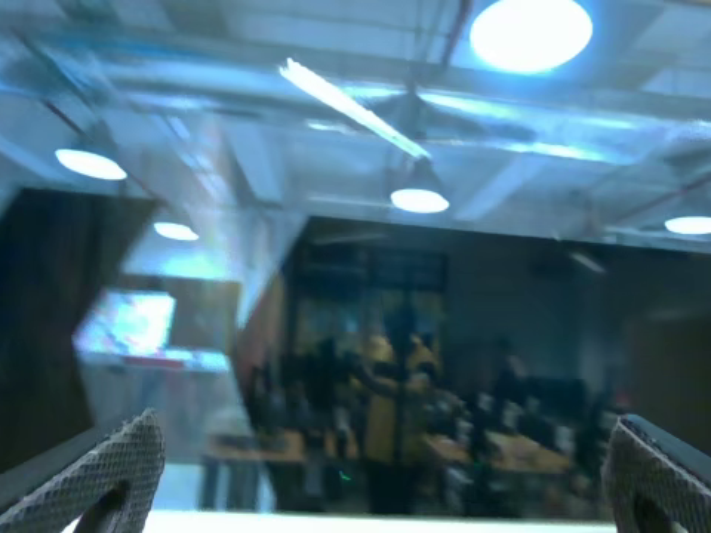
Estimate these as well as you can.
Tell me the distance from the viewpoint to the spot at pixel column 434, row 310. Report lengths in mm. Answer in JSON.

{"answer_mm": 724}

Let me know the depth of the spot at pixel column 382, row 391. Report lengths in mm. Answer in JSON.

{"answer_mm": 699}

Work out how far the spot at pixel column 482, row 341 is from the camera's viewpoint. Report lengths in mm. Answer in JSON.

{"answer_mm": 721}

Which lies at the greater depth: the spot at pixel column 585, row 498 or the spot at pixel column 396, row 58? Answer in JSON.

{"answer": "spot at pixel column 396, row 58"}

